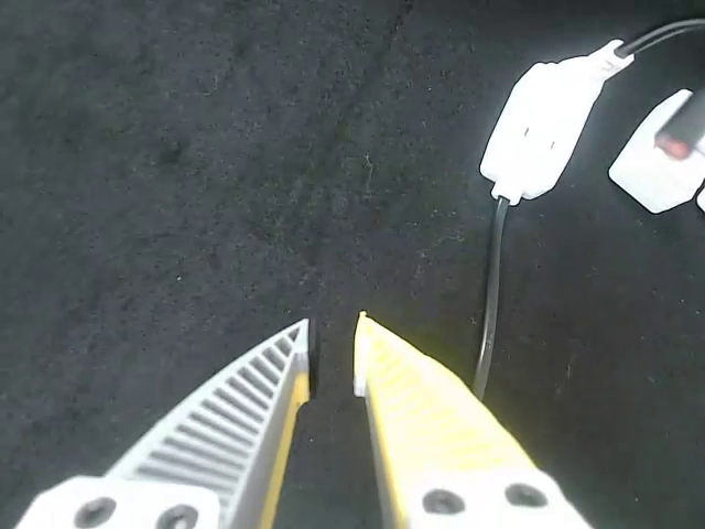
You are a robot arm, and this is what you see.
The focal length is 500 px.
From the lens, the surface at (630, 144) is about 216mm away.
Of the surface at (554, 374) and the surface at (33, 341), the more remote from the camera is the surface at (554, 374).
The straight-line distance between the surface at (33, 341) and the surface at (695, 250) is 265mm.
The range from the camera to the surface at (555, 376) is 197mm.
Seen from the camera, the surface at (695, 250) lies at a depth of 219mm.
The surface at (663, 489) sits 195mm from the camera.
